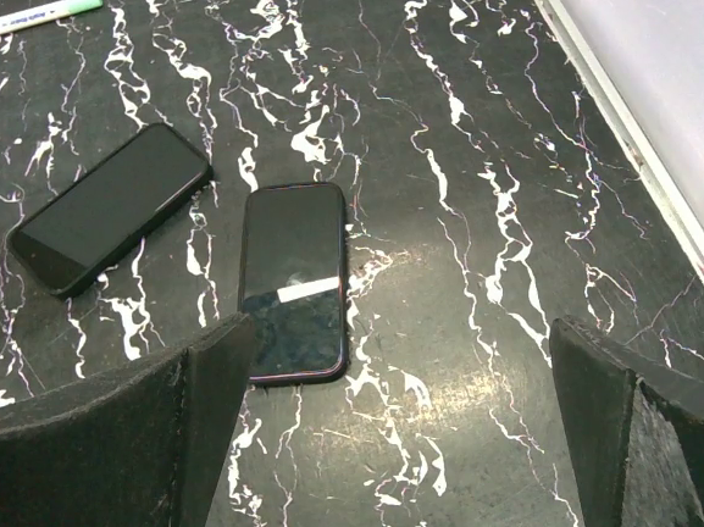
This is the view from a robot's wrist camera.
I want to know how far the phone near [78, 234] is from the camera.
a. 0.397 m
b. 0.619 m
a
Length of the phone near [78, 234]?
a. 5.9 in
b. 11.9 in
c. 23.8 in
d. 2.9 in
a
